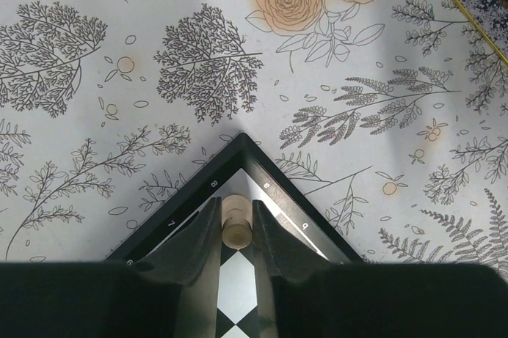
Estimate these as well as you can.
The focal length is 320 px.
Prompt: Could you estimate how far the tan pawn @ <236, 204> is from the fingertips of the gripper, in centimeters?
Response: The gap is 1.3 cm.

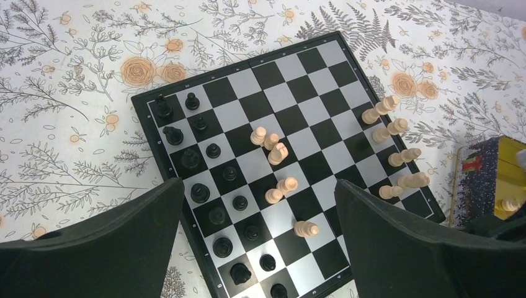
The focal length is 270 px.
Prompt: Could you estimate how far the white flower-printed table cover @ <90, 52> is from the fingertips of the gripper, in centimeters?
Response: The gap is 29.3 cm.

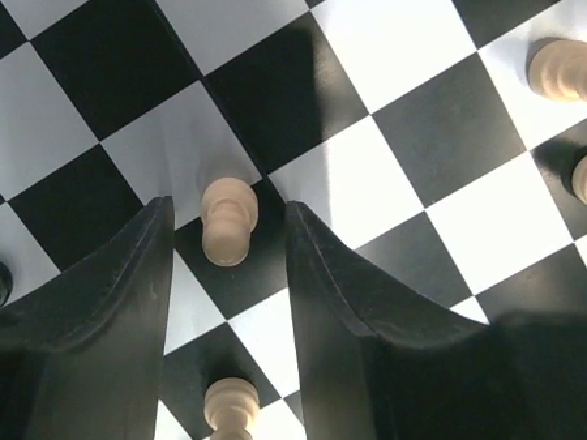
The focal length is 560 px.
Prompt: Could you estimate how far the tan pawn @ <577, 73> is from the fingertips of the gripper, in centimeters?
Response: The gap is 9.0 cm.

